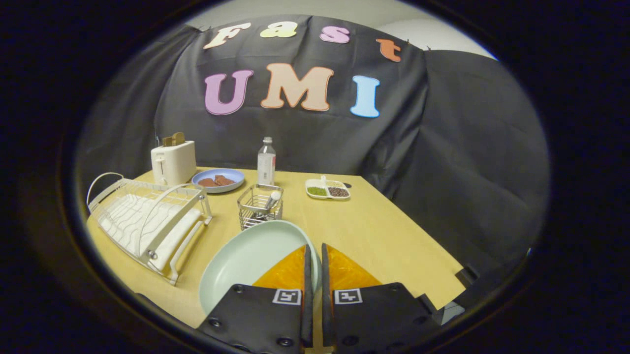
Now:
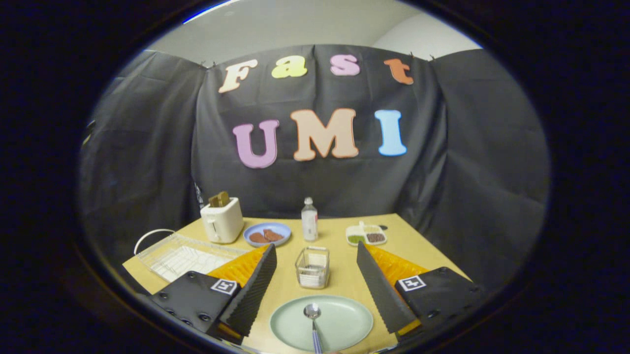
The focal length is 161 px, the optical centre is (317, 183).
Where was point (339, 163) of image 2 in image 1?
[307, 116]
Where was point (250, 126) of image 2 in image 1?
[223, 75]
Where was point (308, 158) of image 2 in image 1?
[275, 106]
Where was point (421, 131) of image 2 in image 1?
[398, 100]
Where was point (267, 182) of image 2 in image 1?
[228, 130]
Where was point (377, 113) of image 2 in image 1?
[355, 77]
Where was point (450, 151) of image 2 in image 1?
[423, 126]
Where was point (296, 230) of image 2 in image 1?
[251, 178]
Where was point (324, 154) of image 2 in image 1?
[292, 104]
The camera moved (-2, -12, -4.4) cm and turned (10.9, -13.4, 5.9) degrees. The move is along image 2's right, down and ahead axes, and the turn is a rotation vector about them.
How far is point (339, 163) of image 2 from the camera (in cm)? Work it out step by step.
Same point in image 1: (307, 116)
Lens distortion: too large to triangulate
Depth: about 85.7 cm
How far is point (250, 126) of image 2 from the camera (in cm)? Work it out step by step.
Same point in image 1: (223, 75)
Lens distortion: too large to triangulate
Depth: about 85.1 cm
